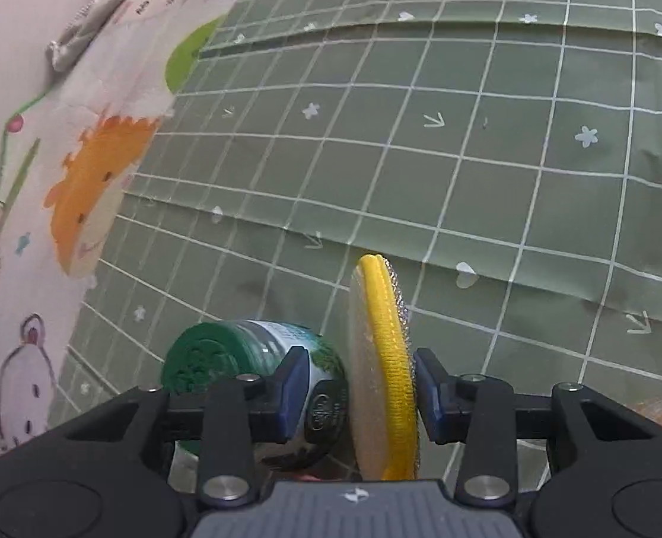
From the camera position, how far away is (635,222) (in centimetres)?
18.7

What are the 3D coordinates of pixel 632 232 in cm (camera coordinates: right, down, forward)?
(15.2, -1.7, 18.7)

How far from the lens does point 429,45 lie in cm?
28.9

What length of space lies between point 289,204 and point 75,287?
29.0 centimetres

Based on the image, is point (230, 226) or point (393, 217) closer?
point (393, 217)

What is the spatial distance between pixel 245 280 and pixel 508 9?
275mm

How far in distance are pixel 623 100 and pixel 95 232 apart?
1.621 feet

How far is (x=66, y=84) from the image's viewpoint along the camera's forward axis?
2.377ft

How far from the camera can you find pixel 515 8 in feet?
0.857

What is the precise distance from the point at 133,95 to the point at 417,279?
0.465 m

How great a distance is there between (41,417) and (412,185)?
1.491ft

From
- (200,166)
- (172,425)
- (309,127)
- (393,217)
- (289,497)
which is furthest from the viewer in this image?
(200,166)

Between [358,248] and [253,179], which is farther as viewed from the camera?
[253,179]

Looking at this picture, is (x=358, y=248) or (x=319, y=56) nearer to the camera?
(x=358, y=248)

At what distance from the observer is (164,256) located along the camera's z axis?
35.9 cm

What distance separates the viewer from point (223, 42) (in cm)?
43.1

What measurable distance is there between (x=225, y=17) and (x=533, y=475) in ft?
1.733

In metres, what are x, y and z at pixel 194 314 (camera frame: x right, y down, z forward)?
(-0.102, 0.034, 0.320)

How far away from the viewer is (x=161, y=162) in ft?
1.337

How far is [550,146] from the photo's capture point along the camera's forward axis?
0.733 feet

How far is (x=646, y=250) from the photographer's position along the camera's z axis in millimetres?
181

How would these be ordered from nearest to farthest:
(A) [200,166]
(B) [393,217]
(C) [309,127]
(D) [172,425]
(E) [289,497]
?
(E) [289,497] < (D) [172,425] < (B) [393,217] < (C) [309,127] < (A) [200,166]

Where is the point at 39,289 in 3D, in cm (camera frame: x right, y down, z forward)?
(-37.8, 3.0, 48.2)
